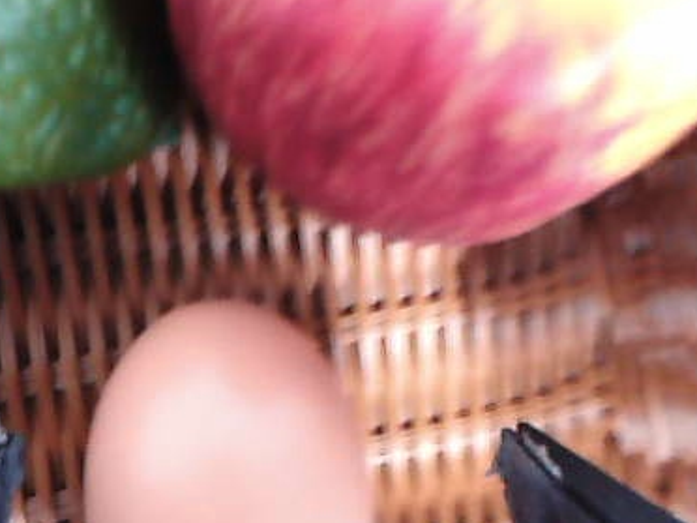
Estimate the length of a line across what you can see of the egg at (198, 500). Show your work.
True size ≈ 4.2 cm
Endpoints: (85, 500), (371, 500)
Size in the image = 371 − 85 = 286 px
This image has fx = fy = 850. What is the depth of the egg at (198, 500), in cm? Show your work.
Depth = focal length × true size ÷ size in the image = 850 × 4.2 ÷ 286 = 12.5 cm
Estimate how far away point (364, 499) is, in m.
0.126
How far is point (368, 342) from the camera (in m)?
0.155
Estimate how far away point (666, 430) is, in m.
0.146
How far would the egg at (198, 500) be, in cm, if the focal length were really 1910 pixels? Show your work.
Depth = focal length × true size ÷ size in the image = 1910 × 4.2 ÷ 286 = 28.0 cm
